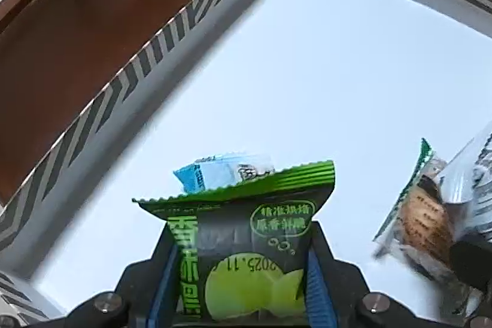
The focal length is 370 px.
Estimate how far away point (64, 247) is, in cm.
16.4
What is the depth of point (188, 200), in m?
0.105
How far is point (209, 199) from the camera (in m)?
0.105
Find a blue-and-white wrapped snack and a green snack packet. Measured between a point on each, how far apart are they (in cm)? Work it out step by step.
Blue-and-white wrapped snack: pixel (224, 173), depth ≈ 15.3 cm
Green snack packet: pixel (239, 246), depth ≈ 9.8 cm
Difference across the image ≈ 1.6 cm
Depth difference = 15.3 - 9.8 = 5.5 cm
Distance = √(difference across the image² + depth difference²) = √(1.6² + 5.5²) = 5.7 cm
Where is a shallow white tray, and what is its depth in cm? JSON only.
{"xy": [185, 30], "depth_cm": 21.0}
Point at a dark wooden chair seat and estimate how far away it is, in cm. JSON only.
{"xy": [54, 36], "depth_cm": 25.0}
